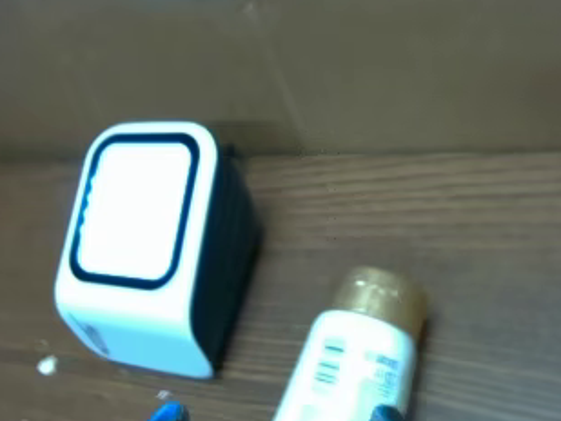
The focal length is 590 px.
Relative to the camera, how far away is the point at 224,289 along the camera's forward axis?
1.066 ft

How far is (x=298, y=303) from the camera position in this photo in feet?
1.114

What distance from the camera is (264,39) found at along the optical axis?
33.1 centimetres

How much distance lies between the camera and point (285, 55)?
0.337 metres

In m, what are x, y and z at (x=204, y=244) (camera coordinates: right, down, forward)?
(-0.039, 0.017, 0.301)

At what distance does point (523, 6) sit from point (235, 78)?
169mm

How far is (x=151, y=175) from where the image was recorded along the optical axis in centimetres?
31.7

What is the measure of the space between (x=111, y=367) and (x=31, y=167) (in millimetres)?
229

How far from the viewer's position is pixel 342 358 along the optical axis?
262 millimetres

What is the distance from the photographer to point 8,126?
48.8 centimetres

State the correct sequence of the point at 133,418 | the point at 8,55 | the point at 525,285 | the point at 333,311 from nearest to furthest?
the point at 333,311, the point at 525,285, the point at 133,418, the point at 8,55

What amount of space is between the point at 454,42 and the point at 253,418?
8.63 inches

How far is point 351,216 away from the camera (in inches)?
14.30

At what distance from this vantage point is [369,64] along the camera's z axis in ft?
1.064

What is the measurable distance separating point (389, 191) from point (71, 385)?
0.229 metres

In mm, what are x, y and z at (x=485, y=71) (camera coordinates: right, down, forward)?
(106, -72, 307)

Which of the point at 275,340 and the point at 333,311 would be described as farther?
the point at 275,340

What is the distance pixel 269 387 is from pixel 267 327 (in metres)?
0.036

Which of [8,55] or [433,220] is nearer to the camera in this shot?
[433,220]

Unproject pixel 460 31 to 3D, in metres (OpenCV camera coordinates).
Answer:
(0.088, -0.088, 0.291)

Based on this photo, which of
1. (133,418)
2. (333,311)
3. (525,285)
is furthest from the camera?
(133,418)

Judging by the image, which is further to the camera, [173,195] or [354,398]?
[173,195]

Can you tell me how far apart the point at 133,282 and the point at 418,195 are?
174 millimetres
